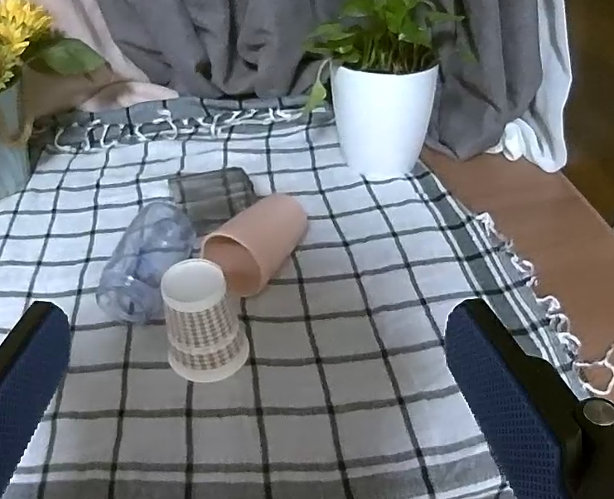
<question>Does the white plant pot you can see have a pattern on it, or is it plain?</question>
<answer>The white plant pot looks plain and smooth, with no pattern.</answer>
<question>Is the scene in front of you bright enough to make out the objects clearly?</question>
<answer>Yes, it's well lit</answer>
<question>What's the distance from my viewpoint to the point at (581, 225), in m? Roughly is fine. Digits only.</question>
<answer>0.59</answer>
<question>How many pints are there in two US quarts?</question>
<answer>Four pints</answer>
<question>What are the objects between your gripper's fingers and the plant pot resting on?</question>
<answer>A fringed cloth</answer>
